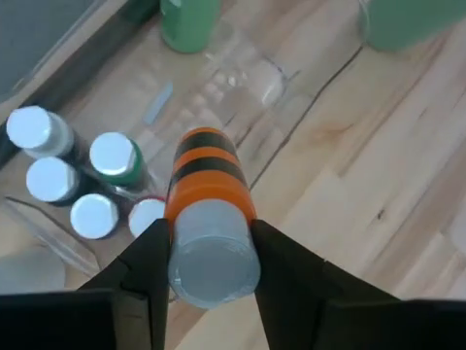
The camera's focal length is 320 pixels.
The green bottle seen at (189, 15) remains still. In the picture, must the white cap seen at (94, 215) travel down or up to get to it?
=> up
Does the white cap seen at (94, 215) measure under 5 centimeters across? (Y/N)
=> Y
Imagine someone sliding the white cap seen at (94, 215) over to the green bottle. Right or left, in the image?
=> right
